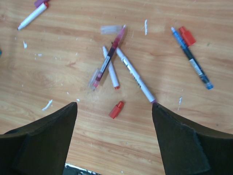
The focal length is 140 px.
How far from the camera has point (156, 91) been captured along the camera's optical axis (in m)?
0.253

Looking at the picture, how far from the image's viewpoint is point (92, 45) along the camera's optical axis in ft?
0.891

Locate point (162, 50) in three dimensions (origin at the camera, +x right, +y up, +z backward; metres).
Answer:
(0.082, 0.063, -0.248)

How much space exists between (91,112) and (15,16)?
0.263 m

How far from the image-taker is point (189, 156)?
0.074 m

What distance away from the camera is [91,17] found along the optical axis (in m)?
0.269

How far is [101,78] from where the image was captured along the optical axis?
0.271 meters

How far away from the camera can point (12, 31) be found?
0.305 meters

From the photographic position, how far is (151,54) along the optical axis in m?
0.252

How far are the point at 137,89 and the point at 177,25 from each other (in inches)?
5.15

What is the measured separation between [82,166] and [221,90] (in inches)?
11.66

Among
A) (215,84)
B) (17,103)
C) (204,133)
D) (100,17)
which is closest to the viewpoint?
(204,133)

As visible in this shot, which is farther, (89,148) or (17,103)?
(17,103)

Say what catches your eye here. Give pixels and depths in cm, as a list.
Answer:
- loose red cap (116, 109): 25.6 cm

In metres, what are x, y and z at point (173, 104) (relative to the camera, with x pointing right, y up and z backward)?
(0.101, -0.032, -0.249)

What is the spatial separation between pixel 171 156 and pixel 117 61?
7.60 inches

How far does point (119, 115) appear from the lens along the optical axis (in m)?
0.268

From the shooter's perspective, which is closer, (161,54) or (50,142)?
(50,142)
